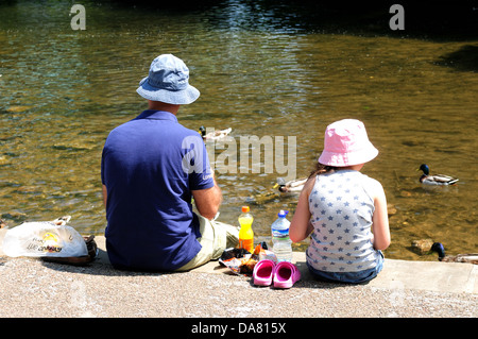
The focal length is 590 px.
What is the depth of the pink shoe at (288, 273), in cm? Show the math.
Edge pixels: (273, 275), (300, 275)
Real size parallel to the image plane ≈ 21.7 cm
Apparent size = 300 − 273 = 27 px
Depth = focal length × real size / apparent size = 590 × 21.7 / 27 = 474.2 cm
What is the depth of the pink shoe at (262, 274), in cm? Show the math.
Edge pixels: (264, 259), (264, 286)
Real size parallel to the image plane ≈ 22.0 cm
Apparent size = 286 − 259 = 27 px
Depth = focal length × real size / apparent size = 590 × 22.0 / 27 = 480.7 cm
